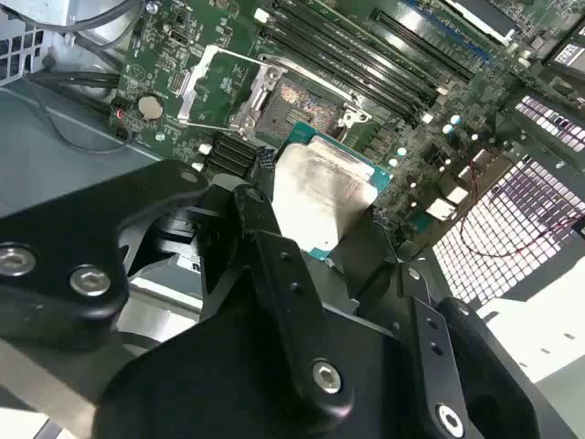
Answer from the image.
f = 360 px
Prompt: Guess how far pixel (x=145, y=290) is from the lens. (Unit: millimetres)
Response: 219 millimetres.

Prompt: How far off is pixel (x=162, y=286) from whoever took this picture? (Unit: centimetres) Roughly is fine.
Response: 22 centimetres.

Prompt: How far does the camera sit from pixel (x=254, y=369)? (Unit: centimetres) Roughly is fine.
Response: 7 centimetres.

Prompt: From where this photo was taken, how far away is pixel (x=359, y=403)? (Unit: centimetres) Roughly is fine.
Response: 7 centimetres.

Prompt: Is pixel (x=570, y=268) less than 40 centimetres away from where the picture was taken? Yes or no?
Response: Yes.

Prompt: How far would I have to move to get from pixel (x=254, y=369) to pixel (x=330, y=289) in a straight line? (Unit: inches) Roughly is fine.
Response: 10 inches.

